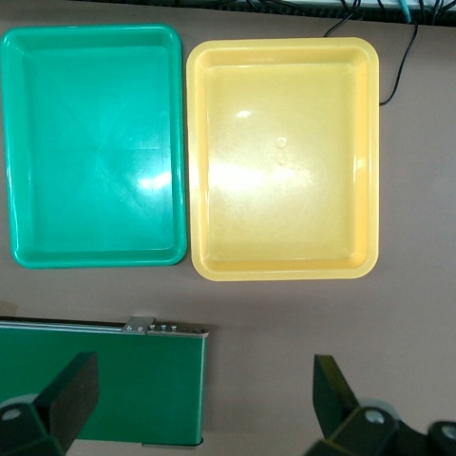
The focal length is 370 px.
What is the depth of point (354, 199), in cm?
53.8
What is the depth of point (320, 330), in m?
0.56
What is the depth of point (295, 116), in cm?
53.4
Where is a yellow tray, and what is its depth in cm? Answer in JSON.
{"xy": [283, 157], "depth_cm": 53.7}
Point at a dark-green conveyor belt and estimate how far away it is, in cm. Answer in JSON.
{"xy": [150, 389], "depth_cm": 49.0}
